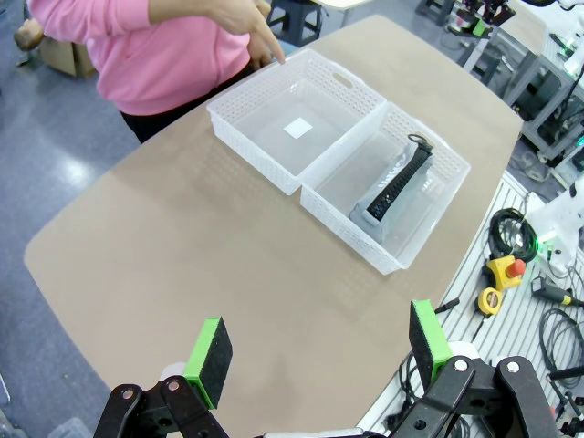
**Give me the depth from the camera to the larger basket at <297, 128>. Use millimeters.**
648 millimeters or so.

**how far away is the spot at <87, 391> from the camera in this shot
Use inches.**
About 43.4 inches from the camera.

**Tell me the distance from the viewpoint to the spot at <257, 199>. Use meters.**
Close to 0.567 meters.

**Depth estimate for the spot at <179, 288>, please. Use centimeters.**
48.0 centimeters from the camera.

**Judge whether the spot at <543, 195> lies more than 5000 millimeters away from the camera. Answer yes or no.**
no

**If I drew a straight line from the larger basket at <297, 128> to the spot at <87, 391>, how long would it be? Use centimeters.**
Roughly 135.8 centimeters in a straight line.

